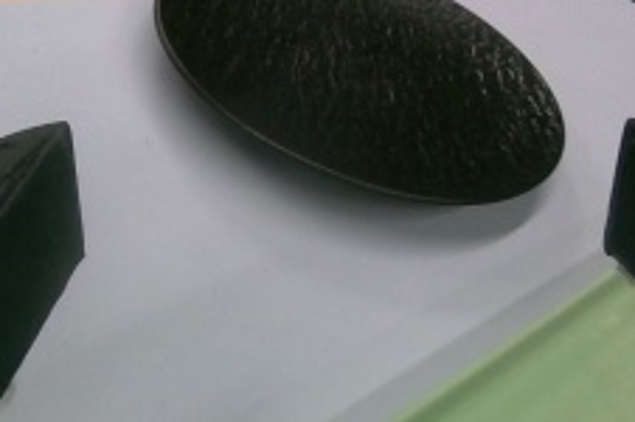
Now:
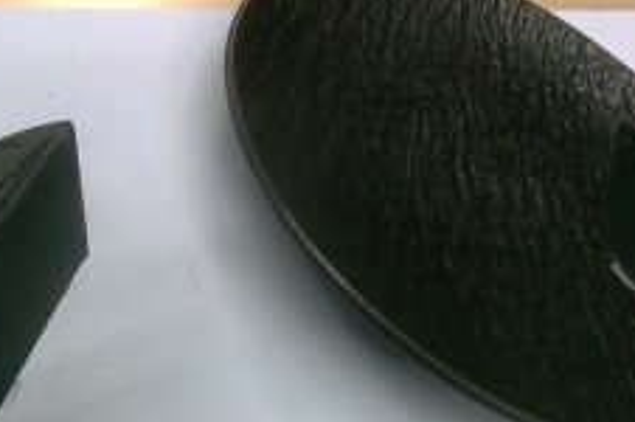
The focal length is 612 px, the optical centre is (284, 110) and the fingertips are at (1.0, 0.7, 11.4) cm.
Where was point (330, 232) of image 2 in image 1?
[237, 108]
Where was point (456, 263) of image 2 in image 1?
[326, 125]
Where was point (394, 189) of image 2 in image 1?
[282, 88]
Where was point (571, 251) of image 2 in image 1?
[413, 119]
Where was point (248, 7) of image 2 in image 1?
out of view
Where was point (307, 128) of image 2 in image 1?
[216, 53]
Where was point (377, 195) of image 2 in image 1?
[269, 90]
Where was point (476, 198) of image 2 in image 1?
[343, 92]
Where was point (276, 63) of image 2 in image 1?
[191, 16]
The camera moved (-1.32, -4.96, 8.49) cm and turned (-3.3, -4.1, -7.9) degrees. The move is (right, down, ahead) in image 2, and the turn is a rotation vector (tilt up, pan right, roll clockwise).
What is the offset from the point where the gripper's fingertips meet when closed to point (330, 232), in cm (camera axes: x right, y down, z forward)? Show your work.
Same point in image 1: (237, 108)
Lens distortion: small
Without the rotation = (237, 108) rotated by (3.3, 4.1, 7.9) degrees = (284, 69)
Disparity in y = 69 - 232 = -163 px
Pixels from centre = 69 - 110 = -41 px
Depth = (focal length * move down - pixels from centre * move ahead) / disparity = (612 * (-4.96) - (-41) * 8.49) / (-163) = (-3035.52 - (-348.09)) / (-163) = -2687.43 / (-163) = 16.5 cm
Right of the camera = (x - centre x) * depth / focal length = (330 - 284) * 16.5 / 612 = 1.2 cm
Down from the camera = (y - centre y) * depth / focal length = (232 - 110) * 16.5 / 612 = 3.3 cm
Offset = (right, down, depth) - fingertips = (1.2, 3.3, 16.5) - (1.0, 0.7, 11.4) = (0.2, 2.6, 5.1) cm
Between the fingers? no
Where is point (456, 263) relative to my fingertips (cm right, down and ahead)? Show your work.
Same point in image 1: (326, 125)
Lens distortion: small
Without the rotation = (326, 125) rotated by (3.3, 4.1, 7.9) degrees = (370, 99)
Disparity in y = 99 - 263 = -164 px
Pixels from centre = 99 - 110 = -11 px
Depth = (focal length * move down - pixels from centre * move ahead) / disparity = (612 * (-4.96) - (-11) * 8.49) / (-164) = (-3035.52 - (-93.39)) / (-164) = -2942.13 / (-164) = 17.9 cm
Right of the camera = (x - centre x) * depth / focal length = (456 - 284) * 17.9 / 612 = 5.0 cm
Down from the camera = (y - centre y) * depth / focal length = (263 - 110) * 17.9 / 612 = 4.5 cm
Offset = (right, down, depth) - fingertips = (5.0, 4.5, 17.9) - (1.0, 0.7, 11.4) = (4.0, 3.8, 6.5) cm
Between the fingers? no
